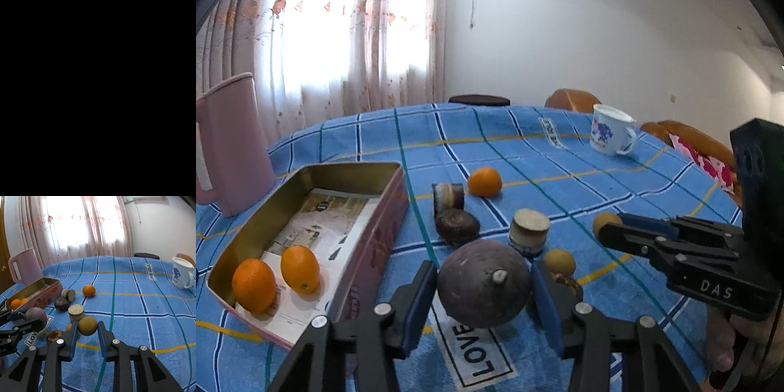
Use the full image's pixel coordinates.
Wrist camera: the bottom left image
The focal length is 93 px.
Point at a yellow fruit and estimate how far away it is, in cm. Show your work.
Position in the image: (87, 326)
Edges: (87, 316), (87, 336)
Span in pixels = 336 - 316 = 20 px
Physical span ≈ 2.6 cm
Depth = focal length * physical span / span in pixels = 93 * 2.6 / 20 = 12.1 cm
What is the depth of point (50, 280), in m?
0.329
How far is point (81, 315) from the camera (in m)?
0.177
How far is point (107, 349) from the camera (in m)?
0.069
